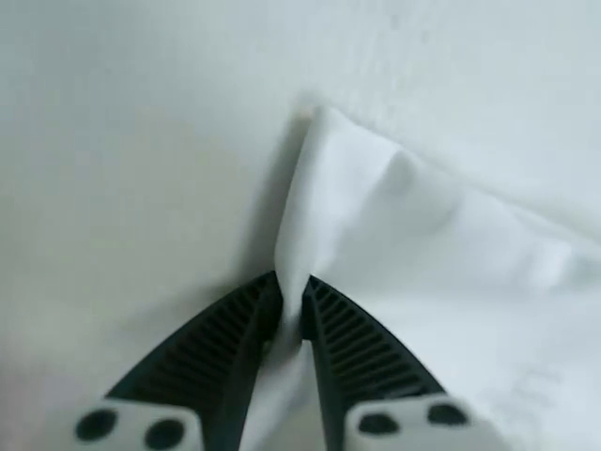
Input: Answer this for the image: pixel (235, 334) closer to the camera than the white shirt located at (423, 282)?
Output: Yes.
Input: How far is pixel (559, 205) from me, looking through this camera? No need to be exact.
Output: 14 centimeters.
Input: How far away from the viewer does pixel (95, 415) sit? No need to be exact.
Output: Estimated at 7 centimeters.
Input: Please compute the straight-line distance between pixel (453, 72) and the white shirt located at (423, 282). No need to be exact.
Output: ~6 centimeters
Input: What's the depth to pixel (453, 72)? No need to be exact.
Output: The depth is 12 centimeters.
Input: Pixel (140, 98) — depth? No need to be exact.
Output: About 11 centimeters.
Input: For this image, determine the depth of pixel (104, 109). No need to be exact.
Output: I'd say 11 centimeters.
